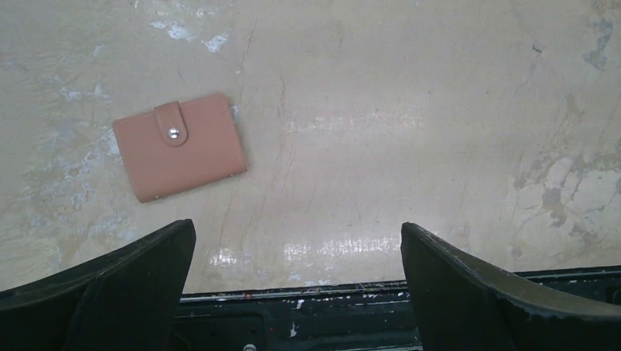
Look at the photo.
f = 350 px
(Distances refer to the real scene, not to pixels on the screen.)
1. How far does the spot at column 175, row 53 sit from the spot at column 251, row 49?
0.073 metres
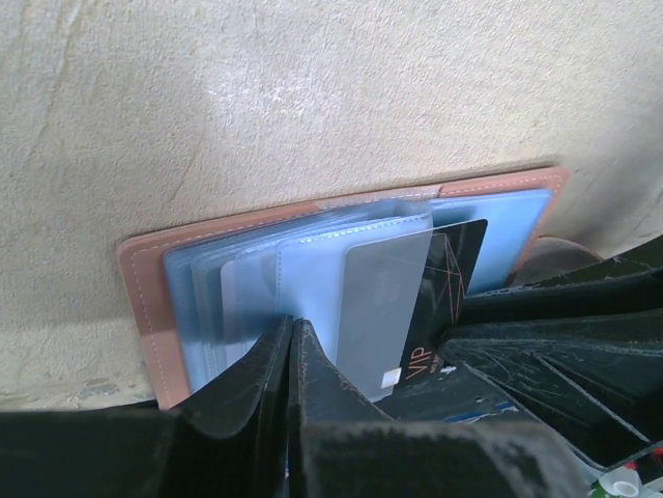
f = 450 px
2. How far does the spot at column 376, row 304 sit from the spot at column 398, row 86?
0.073 metres
